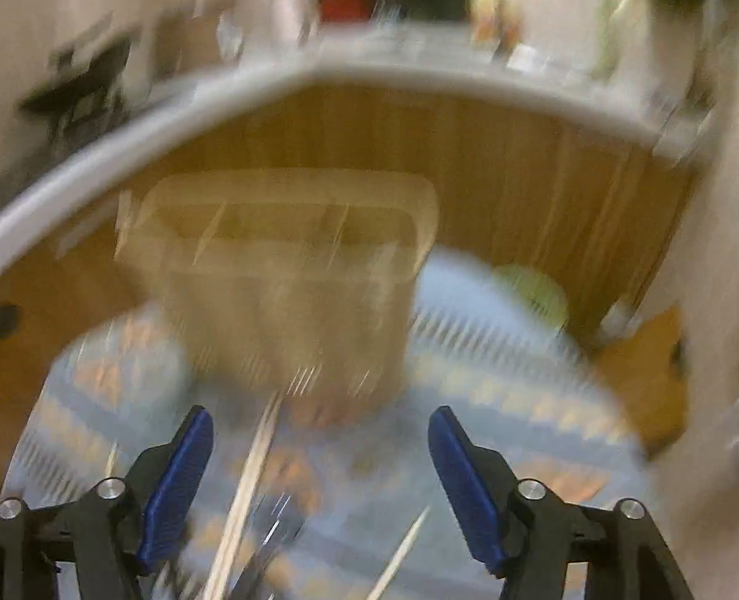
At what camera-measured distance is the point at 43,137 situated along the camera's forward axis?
0.693 m

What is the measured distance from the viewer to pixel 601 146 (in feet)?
2.401

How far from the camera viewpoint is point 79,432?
256mm

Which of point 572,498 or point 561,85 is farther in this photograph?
point 561,85

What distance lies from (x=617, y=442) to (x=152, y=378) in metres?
0.425

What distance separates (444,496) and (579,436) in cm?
12.9

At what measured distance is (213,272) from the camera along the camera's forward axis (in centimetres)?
20.3

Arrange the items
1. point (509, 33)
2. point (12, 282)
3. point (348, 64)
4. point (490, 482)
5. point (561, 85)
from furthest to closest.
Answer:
point (509, 33)
point (348, 64)
point (561, 85)
point (12, 282)
point (490, 482)

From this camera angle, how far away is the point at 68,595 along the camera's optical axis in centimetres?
15.2

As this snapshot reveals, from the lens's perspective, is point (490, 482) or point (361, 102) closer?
point (490, 482)

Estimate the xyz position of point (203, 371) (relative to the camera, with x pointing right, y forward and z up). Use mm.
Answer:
(-145, 305, -62)

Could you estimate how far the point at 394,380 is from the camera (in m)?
0.281

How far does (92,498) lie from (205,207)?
0.229 metres

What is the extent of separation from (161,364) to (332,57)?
36.23 inches

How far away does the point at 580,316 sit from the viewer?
1091 mm

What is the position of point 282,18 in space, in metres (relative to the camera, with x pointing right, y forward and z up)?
(-0.246, 0.949, 0.921)

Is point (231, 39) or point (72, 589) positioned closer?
point (72, 589)

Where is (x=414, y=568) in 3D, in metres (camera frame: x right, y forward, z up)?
(0.036, 0.206, -0.178)

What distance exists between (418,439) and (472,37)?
141.0 cm

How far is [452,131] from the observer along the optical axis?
0.899 m

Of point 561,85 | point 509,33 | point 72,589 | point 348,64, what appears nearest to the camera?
point 72,589

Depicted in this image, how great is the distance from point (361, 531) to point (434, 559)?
0.181 ft

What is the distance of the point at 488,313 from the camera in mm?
359
